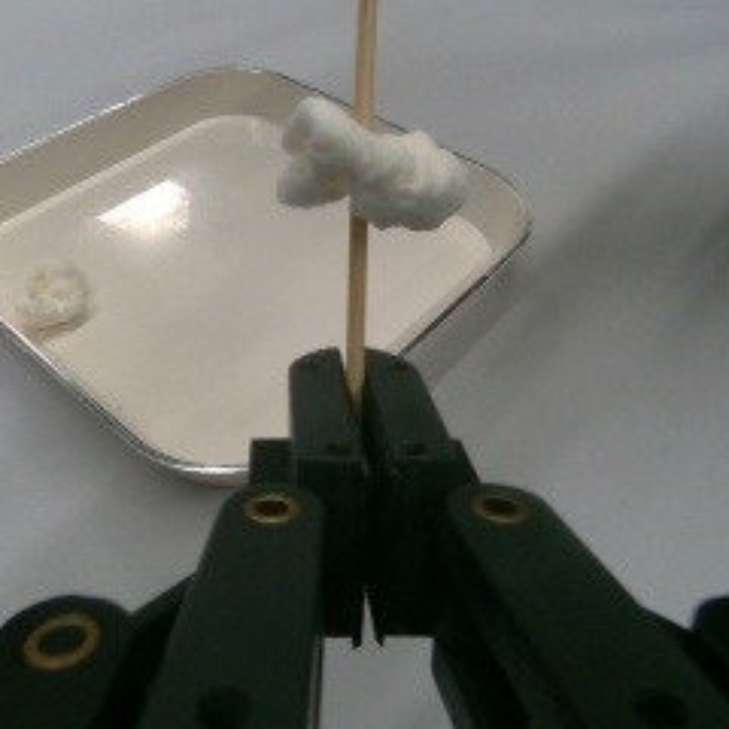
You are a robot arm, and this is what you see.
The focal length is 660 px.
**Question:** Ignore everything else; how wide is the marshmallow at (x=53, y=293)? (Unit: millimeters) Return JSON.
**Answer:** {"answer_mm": 18}

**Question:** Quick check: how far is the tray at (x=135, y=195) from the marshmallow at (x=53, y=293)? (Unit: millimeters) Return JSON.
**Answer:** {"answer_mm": 63}

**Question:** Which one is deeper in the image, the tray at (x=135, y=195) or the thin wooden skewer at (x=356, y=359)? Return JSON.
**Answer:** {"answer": "tray"}

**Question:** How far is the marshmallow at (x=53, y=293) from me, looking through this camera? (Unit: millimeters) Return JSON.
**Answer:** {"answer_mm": 189}

